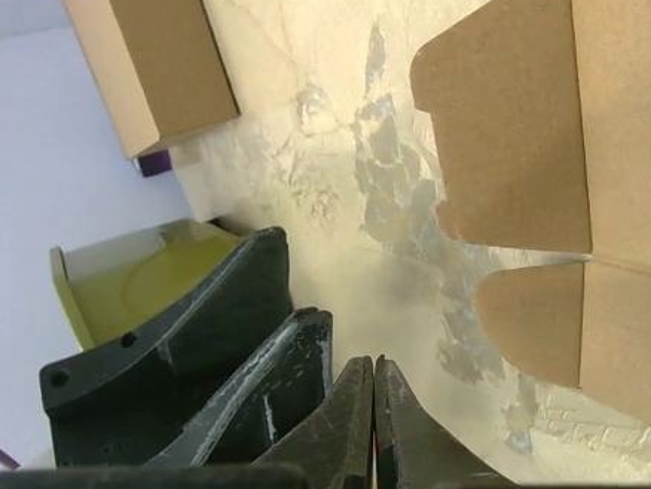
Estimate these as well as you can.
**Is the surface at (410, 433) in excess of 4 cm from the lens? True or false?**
true

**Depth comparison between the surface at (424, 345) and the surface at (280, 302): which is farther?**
the surface at (424, 345)

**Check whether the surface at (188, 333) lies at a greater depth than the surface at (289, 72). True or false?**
false

